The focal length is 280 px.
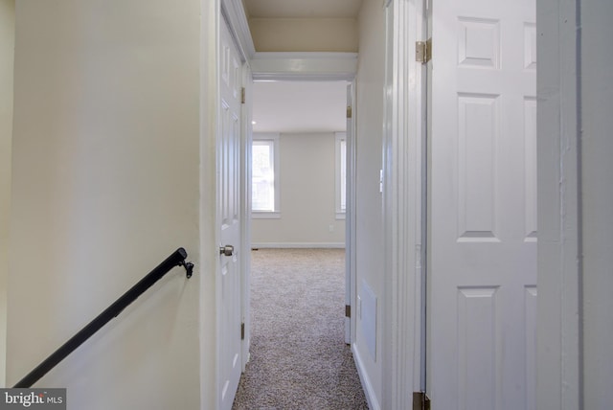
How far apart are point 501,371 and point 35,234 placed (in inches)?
74.9

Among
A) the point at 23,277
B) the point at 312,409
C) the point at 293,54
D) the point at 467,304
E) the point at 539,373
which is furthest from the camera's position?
the point at 293,54

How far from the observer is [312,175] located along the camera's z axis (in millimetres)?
6176

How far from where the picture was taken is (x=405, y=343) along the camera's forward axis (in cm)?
119

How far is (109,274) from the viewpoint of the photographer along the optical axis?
0.99 m

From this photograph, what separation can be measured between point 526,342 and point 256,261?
430 cm

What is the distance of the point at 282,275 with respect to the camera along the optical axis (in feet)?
13.7

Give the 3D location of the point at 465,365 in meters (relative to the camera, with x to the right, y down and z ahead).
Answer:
(0.67, 0.68, 1.19)

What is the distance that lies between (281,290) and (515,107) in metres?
3.00

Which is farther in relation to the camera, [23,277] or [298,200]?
[298,200]

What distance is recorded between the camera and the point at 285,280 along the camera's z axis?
13.0 feet

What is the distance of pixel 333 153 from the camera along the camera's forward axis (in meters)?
6.13

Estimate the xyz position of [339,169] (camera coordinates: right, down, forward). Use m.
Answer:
(0.72, -0.79, 6.13)

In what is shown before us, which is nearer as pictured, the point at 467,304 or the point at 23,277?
the point at 23,277

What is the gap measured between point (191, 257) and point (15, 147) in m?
0.74

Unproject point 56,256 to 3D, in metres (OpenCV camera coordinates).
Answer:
(-0.89, 0.18, 0.99)

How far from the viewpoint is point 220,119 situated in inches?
51.5

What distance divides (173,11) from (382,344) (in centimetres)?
162

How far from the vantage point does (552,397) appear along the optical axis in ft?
1.37

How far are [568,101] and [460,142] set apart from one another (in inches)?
34.0

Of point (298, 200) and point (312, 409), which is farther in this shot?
point (298, 200)

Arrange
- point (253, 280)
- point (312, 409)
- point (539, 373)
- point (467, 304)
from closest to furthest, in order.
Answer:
point (539, 373) → point (467, 304) → point (312, 409) → point (253, 280)

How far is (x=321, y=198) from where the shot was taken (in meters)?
6.22
